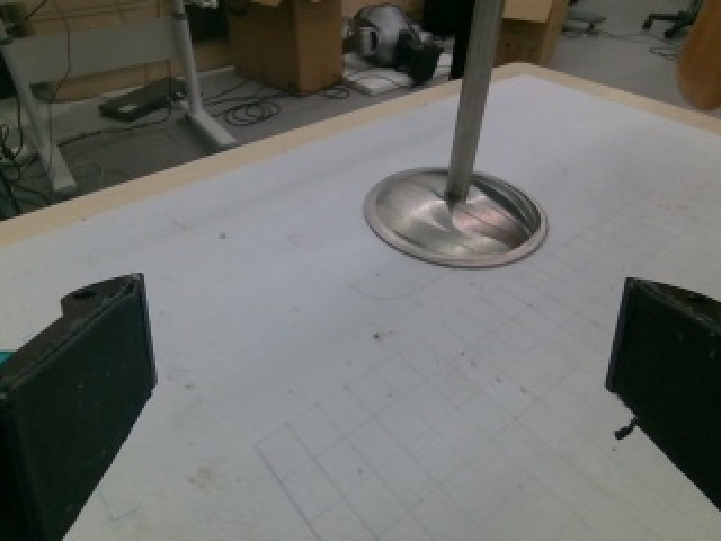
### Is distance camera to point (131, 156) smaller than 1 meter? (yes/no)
No

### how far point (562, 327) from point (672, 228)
0.169 meters

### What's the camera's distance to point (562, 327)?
0.320 meters

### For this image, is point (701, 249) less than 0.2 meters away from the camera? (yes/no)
No

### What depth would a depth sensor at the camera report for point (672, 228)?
0.411 meters

